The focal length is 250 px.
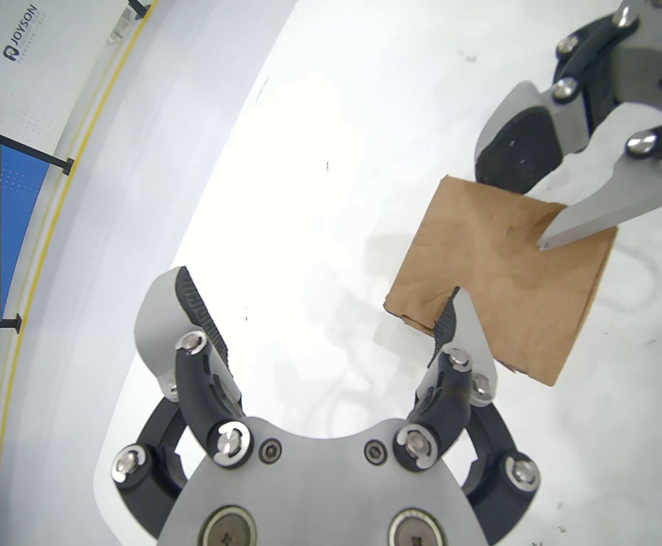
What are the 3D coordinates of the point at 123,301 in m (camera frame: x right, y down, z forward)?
(-1.108, 0.128, 1.343)

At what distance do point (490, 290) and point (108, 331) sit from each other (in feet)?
5.952

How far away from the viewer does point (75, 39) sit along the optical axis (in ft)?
5.115

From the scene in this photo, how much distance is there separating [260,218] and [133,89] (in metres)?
2.256

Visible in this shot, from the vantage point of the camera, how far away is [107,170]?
5.221ft

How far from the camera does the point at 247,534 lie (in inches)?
1.83

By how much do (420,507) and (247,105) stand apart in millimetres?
376

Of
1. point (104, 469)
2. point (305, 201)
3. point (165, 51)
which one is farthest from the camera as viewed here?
point (165, 51)

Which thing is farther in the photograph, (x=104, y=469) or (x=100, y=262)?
(x=100, y=262)

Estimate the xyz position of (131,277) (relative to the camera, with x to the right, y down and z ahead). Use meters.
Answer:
(-1.064, -0.005, 1.346)

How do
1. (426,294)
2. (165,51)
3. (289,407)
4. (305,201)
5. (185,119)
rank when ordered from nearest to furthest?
(426,294)
(289,407)
(305,201)
(185,119)
(165,51)

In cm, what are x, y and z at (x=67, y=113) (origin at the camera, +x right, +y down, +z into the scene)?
(-196.2, -127.5, 171.8)

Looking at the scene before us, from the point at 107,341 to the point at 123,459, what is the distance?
1.761m

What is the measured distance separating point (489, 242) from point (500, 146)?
44 mm

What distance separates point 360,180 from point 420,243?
12.3 centimetres

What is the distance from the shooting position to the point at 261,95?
0.951 ft

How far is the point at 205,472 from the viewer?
0.178 feet

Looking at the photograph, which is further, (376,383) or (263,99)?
(263,99)

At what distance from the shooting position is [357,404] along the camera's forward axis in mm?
209

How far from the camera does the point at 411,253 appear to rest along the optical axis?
13.6 cm

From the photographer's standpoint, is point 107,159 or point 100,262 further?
point 107,159

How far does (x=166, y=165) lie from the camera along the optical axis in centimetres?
137.4

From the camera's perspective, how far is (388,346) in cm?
20.7
